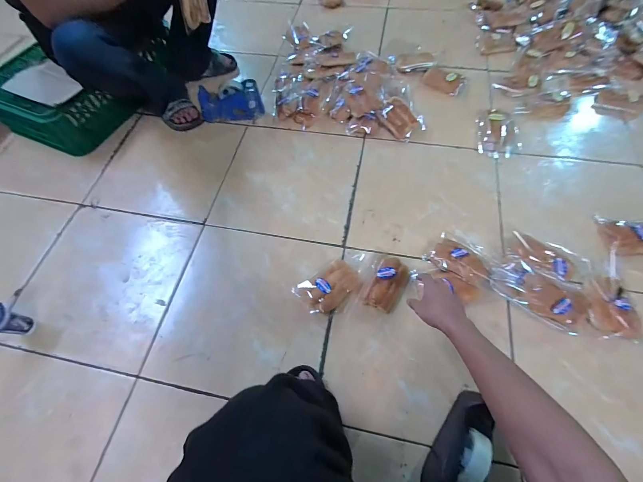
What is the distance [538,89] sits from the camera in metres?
1.004

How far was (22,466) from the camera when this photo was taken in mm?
604

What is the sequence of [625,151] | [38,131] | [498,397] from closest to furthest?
[498,397] < [625,151] < [38,131]

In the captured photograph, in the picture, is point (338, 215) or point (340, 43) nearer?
point (338, 215)

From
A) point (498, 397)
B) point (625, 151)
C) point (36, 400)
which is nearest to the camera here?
point (498, 397)

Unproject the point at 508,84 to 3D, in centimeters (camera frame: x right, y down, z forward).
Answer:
(64.8, -54.3, 102.7)

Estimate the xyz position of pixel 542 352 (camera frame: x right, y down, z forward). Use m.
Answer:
(0.486, 0.244, 0.651)

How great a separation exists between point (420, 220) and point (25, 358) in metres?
1.026

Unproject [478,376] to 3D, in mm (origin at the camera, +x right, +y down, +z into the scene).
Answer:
(211, 183, 399)

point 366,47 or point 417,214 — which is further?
point 366,47

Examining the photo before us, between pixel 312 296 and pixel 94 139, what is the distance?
97.5cm

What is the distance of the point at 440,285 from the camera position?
0.593m

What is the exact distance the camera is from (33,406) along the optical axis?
0.644 meters

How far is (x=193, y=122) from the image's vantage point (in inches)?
40.79

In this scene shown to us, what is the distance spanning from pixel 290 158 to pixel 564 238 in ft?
2.627

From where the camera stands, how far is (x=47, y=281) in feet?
2.611

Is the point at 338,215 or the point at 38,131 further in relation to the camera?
the point at 38,131

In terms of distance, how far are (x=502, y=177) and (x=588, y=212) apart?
0.235 m

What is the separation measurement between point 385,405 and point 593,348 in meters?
0.470

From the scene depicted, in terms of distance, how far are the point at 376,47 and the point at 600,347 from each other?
4.009 ft

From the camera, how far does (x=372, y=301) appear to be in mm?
705

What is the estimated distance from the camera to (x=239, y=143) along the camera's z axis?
0.993m

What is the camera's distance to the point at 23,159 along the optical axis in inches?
41.86
